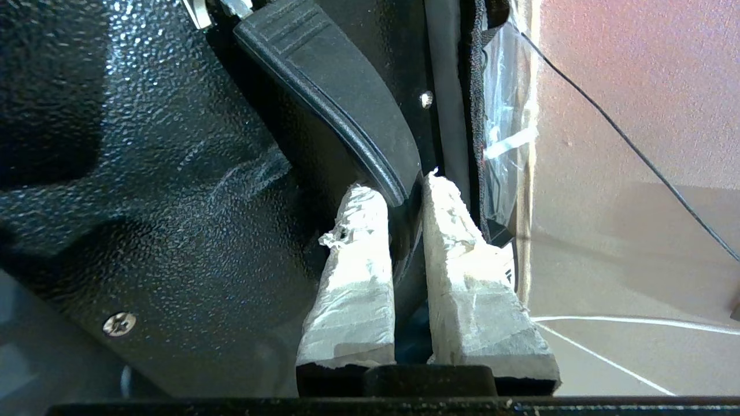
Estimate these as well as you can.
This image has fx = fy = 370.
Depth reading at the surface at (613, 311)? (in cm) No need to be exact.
54

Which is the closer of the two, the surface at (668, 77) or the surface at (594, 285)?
surface at (668, 77)

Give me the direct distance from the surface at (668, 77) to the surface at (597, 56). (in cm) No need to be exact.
6

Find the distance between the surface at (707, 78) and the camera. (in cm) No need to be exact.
31

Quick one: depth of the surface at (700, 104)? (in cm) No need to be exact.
32

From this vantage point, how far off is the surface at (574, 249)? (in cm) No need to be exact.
52

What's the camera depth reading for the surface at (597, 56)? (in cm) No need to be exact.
36

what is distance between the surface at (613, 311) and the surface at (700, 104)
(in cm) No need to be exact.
33

